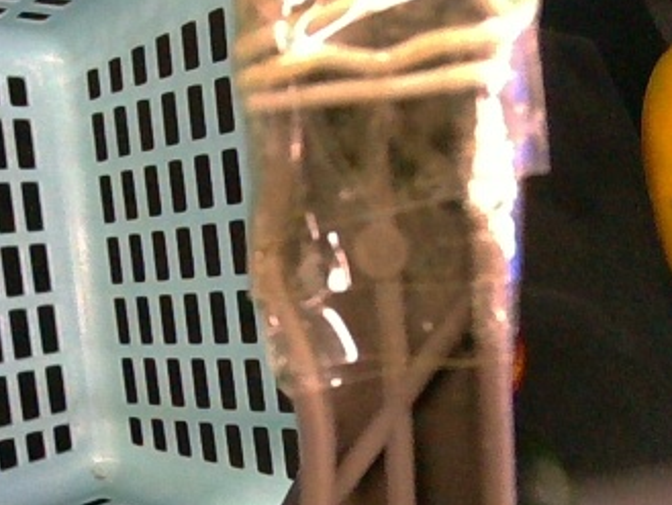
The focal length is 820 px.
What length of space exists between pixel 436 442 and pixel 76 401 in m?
0.30

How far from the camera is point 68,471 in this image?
0.33m

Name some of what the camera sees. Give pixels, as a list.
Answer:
- taped handle [378,234]

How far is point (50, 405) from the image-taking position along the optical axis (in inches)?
13.16

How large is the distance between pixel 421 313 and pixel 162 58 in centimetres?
26.3

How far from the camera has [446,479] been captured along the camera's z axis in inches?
2.64

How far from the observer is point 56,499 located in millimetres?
323

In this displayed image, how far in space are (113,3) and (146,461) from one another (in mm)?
186

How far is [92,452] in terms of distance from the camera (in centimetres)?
34.0

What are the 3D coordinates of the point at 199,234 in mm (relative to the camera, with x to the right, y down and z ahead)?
(-51, -7, 304)

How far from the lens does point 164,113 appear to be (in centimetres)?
31.2

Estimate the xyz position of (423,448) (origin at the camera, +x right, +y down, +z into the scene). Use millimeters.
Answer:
(7, 17, 69)

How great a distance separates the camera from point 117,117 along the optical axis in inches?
13.08

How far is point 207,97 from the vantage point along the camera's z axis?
295mm
